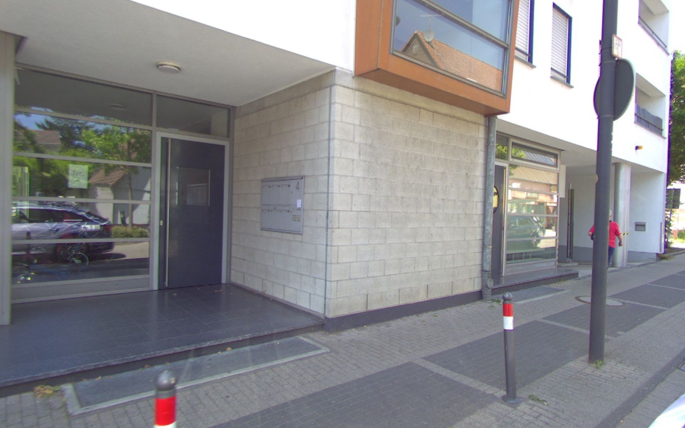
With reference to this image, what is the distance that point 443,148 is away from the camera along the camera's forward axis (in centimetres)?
605

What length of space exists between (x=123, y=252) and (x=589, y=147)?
10.2m

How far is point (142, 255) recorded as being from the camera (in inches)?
234

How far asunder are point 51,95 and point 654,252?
17.7 m

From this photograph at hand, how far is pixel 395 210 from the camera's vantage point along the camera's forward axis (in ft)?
17.9

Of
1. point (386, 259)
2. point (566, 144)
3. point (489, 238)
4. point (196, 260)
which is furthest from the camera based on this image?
point (566, 144)

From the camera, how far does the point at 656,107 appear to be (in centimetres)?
1430

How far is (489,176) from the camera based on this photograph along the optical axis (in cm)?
675

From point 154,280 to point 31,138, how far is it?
7.78 metres

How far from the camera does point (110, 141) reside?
11.0m

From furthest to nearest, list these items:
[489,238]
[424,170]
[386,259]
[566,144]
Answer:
[566,144] → [489,238] → [424,170] → [386,259]

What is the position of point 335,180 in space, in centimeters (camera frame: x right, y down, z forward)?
(-8, -37, 478)

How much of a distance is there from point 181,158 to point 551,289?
23.0ft

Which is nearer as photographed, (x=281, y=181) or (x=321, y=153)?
(x=321, y=153)

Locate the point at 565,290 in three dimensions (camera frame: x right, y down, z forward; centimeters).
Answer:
(429, 141, 791)

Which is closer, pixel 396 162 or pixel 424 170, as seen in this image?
pixel 396 162

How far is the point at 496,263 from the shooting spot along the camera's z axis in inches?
326

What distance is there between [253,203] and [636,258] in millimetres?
14710

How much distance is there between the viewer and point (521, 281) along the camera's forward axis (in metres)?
7.83

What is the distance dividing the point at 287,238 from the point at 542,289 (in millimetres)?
5284

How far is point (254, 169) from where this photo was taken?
6.26 meters

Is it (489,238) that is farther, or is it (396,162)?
(489,238)

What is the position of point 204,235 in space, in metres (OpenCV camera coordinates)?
(-2.19, 0.33, 6.50)
